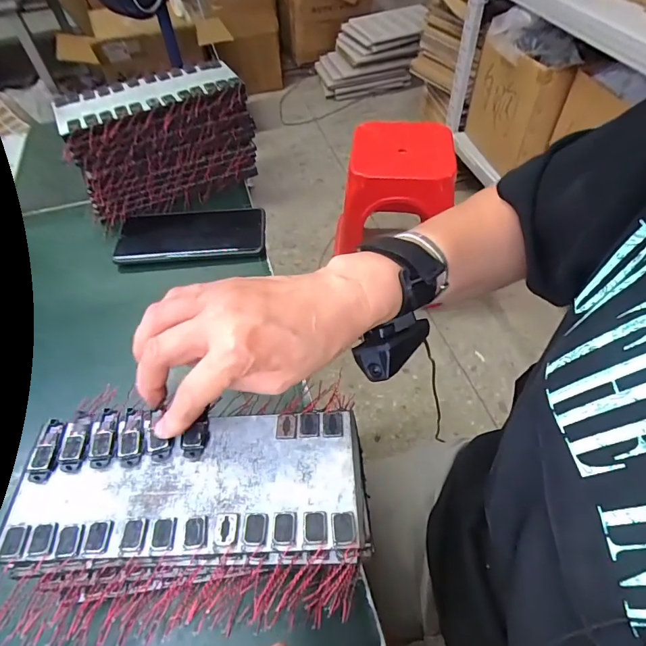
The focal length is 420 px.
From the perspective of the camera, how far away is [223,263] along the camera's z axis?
1.490ft

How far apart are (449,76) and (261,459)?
5.127 feet

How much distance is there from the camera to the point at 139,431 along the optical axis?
273 millimetres

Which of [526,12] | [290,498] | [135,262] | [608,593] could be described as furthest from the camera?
[526,12]

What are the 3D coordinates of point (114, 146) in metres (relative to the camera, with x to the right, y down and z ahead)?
(-0.222, -0.188, 0.452)

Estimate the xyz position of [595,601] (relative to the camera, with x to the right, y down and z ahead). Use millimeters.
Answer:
(122, 125, 190)

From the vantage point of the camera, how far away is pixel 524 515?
0.253m

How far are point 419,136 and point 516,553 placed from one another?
3.496 ft

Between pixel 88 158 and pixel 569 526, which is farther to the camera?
pixel 88 158

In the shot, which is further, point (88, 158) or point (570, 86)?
point (570, 86)

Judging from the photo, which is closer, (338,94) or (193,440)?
(193,440)

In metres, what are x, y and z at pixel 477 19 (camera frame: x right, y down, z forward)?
(0.446, -0.876, 1.225)

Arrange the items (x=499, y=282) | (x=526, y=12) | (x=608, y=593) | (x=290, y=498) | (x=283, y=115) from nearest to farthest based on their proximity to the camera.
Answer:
1. (x=608, y=593)
2. (x=290, y=498)
3. (x=499, y=282)
4. (x=526, y=12)
5. (x=283, y=115)

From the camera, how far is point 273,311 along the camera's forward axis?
0.248m

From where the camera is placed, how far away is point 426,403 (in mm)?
1085

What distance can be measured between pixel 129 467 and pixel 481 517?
0.258 m

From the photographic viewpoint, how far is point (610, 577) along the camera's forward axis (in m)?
0.186

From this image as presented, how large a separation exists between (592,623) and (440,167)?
100.4 cm

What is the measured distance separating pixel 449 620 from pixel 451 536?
5.8cm

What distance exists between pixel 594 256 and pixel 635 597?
185mm

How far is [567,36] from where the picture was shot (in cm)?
102.9

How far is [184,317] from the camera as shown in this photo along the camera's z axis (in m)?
0.247

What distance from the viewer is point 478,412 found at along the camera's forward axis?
43.30 inches
